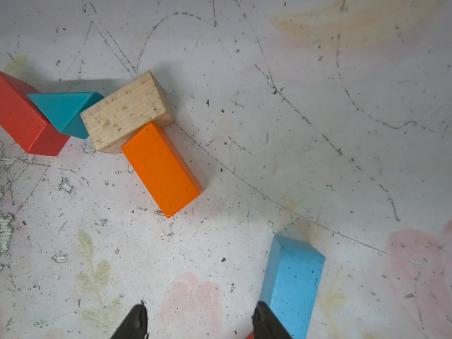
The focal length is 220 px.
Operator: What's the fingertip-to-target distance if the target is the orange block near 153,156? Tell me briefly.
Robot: It measures 10.0 centimeters.
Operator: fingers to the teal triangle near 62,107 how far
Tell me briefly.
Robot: The gap is 16.3 centimeters.
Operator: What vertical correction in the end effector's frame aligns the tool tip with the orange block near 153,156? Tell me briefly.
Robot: Move 4.0 centimeters up.
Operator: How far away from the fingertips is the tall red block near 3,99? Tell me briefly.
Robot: About 20.3 centimeters.
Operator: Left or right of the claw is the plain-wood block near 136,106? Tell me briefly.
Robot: From what I can see, left.
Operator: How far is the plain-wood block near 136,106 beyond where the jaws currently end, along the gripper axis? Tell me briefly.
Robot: The plain-wood block near 136,106: 10.1 centimeters.
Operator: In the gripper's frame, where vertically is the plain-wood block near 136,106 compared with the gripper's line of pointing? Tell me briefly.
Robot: Should be 6.9 centimeters up.
